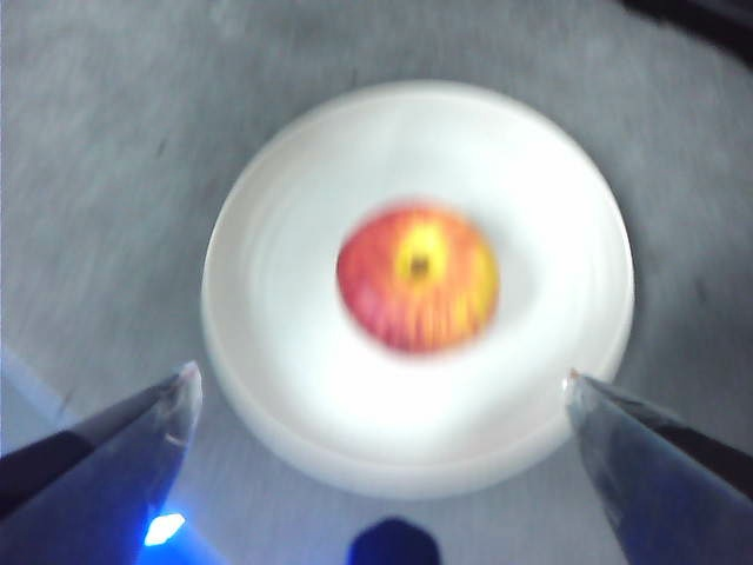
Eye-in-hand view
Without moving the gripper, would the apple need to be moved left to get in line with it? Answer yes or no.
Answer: yes
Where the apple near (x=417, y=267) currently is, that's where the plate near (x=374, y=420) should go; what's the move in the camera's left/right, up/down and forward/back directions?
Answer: right by 0.7 inches, up by 2.9 inches, back by 2.1 inches
